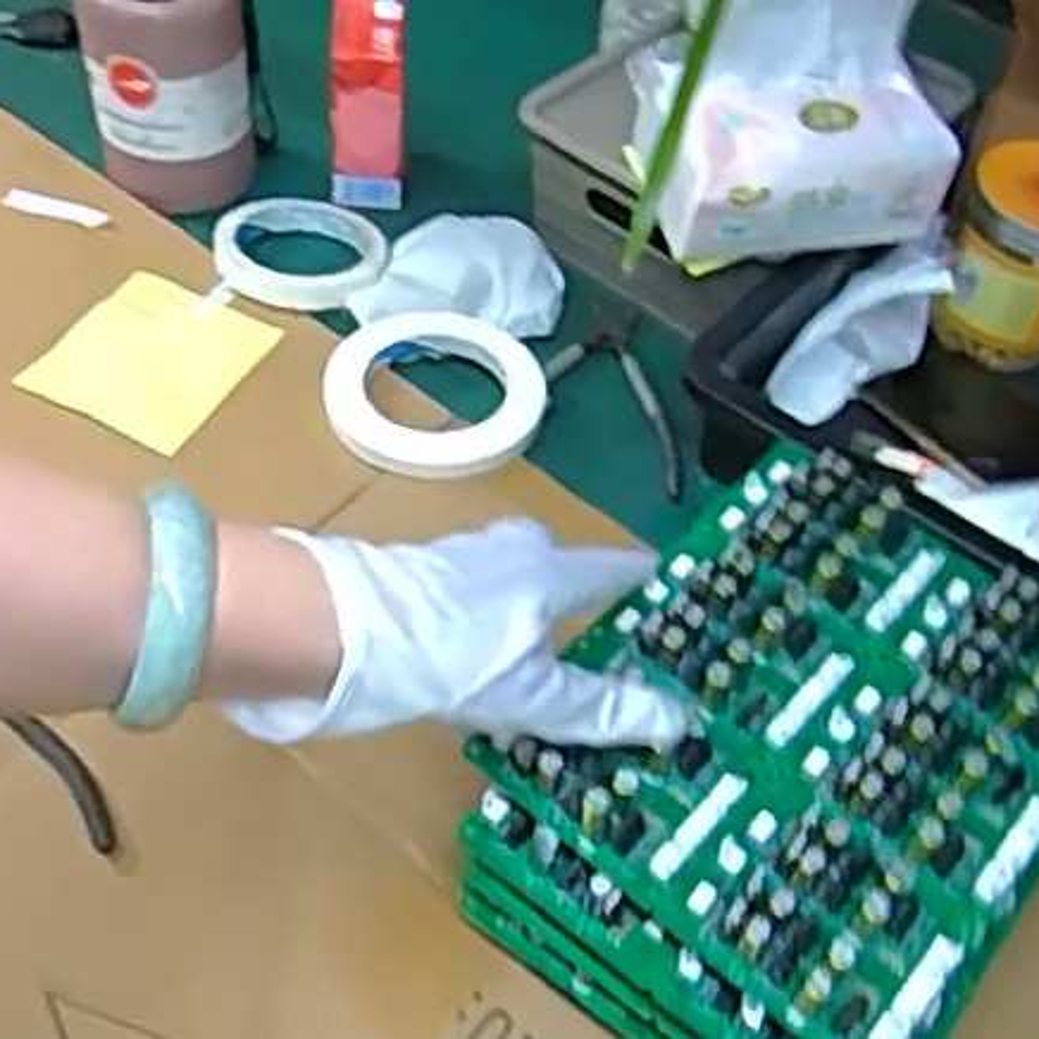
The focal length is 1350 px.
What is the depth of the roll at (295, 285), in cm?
77.8
